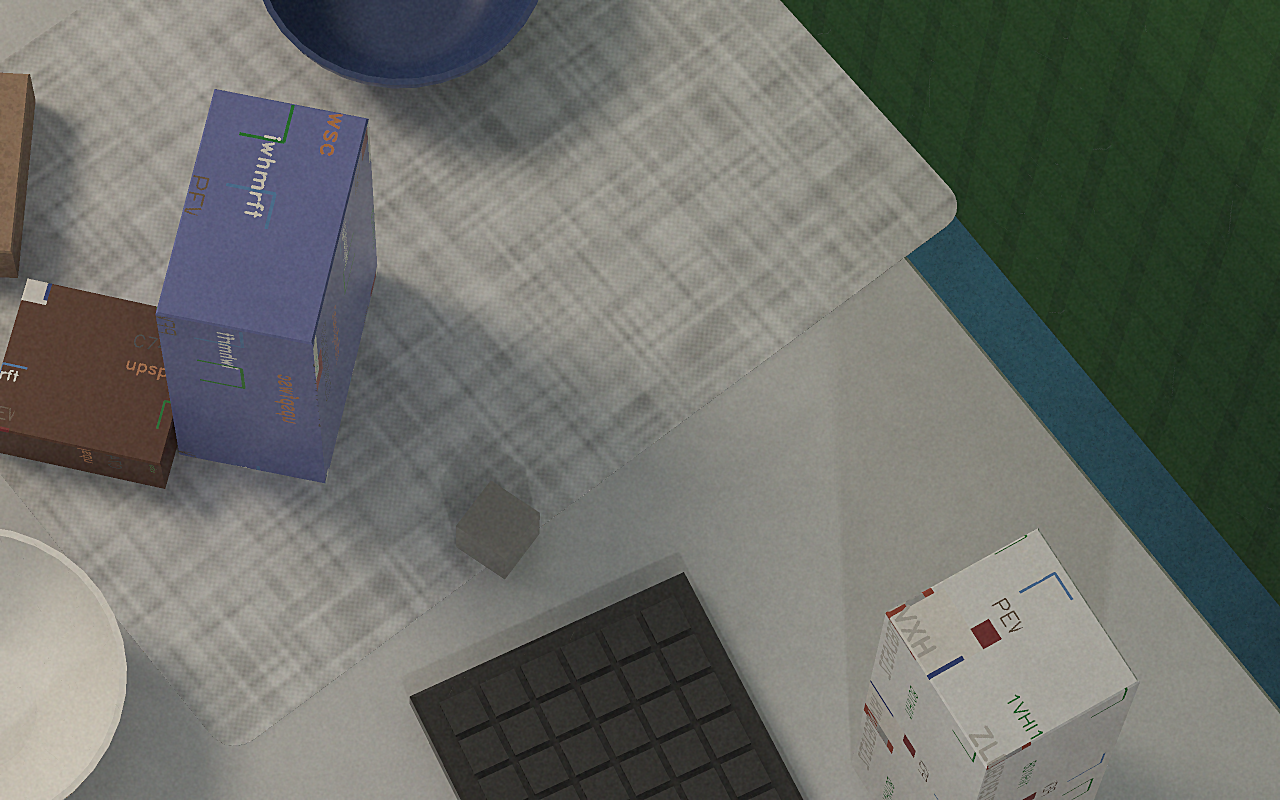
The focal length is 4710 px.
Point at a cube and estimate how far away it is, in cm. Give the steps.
Location: (497, 529)
Edges: (477, 560), (518, 499)
Size in the image = √((518 - 477)² + (560 - 499)²) = 73 px
Real size ≈ 3.2 cm
Depth = focal length · real size / size in the image = 4710 · 3.2 / 73 = 206.5 cm
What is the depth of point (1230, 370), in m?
2.693
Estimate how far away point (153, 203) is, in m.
2.091
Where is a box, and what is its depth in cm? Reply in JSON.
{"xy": [994, 687], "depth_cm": 181.2}
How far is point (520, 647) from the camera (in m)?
2.004
